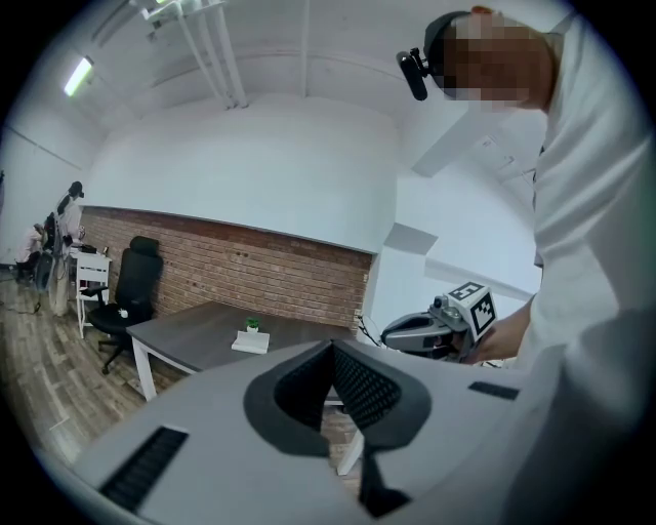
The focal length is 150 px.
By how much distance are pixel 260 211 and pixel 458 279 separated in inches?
75.37

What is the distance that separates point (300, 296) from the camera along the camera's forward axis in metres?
1.247

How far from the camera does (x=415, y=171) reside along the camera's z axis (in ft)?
3.484

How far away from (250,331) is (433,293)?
143.2 centimetres

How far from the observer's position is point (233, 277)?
3.903ft

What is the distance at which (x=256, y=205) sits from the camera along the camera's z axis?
1111 millimetres

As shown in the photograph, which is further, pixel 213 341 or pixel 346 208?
pixel 346 208

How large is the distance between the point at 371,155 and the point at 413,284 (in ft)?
4.018

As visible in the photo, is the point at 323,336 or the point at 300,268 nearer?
the point at 323,336

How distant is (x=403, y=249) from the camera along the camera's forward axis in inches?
45.91

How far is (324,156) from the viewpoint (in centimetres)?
119.7

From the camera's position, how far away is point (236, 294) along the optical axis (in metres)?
1.184

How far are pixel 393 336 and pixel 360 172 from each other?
1.362m

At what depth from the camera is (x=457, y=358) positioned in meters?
0.189

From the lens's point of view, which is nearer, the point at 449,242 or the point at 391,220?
the point at 391,220

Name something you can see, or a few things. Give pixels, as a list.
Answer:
- black office chair (128, 298)

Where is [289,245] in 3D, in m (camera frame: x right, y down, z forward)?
(-0.326, -0.147, 1.259)

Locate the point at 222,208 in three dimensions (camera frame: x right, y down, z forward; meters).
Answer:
(-0.861, -0.446, 1.078)
